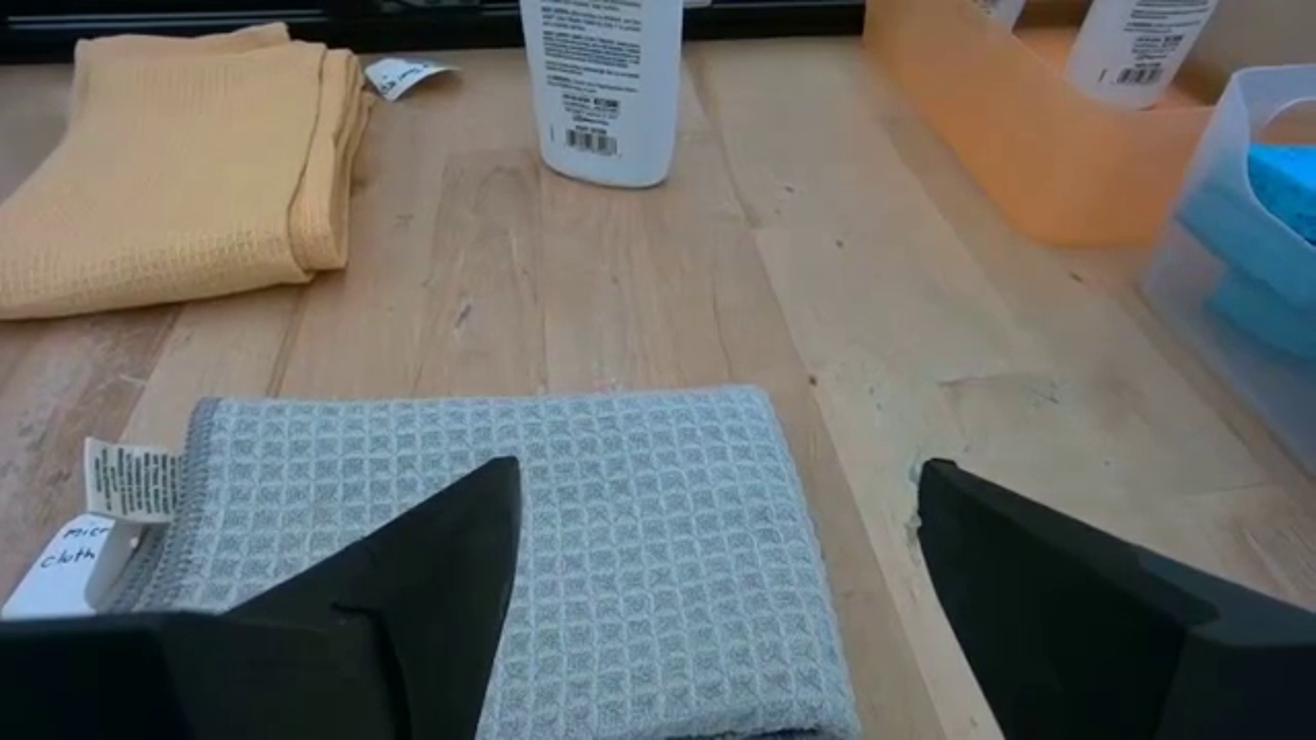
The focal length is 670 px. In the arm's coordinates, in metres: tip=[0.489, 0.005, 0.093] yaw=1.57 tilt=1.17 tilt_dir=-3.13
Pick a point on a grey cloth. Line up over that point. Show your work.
Grey cloth: pixel (673, 644)
Where the gripper would land: (711, 656)
Error right in the image: about -0.008 m
Error up in the image: about 0.003 m
Image right, in the arm's axes = (cos(yaw), sin(yaw)) = (cos(1.57), sin(1.57)) = (0.001, 1.000)
Image up, in the arm's axes = (-sin(yaw), cos(yaw)) = (-1.000, 0.001)
Move = error right * image right + error up * image up = -0.008 * (0.001, 1.000) + 0.003 * (-1.000, 0.001) = (-0.003, -0.008) m
Target = tip + move = (0.489, 0.005) + (-0.003, -0.008) = (0.486, -0.003) m
Distance to move = sqrt((-0.003)^2 + (-0.008)^2) = 0.009 m
Lined up before moving (within 0.02 m)? 0.009 < 0.02, so yes
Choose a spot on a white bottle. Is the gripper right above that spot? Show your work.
White bottle: pixel (601, 42)
Where the gripper would land: (711, 656)
Error right in the image: about -0.037 m
Error up in the image: about 0.228 m
Image right, in the arm's axes = (cos(yaw), sin(yaw)) = (cos(1.57), sin(1.57)) = (0.001, 1.000)
Image up, in the arm's axes = (-sin(yaw), cos(yaw)) = (-1.000, 0.001)
Move = error right * image right + error up * image up = -0.037 * (0.001, 1.000) + 0.228 * (-1.000, 0.001) = (-0.228, -0.037) m
Target = tip + move = (0.489, 0.005) + (-0.228, -0.037) = (0.261, -0.032) m
Distance to move = sqrt((-0.228)^2 + (-0.037)^2) = 0.231 m
Lined up (within 0.02 m)? 0.231 >= 0.02, so no
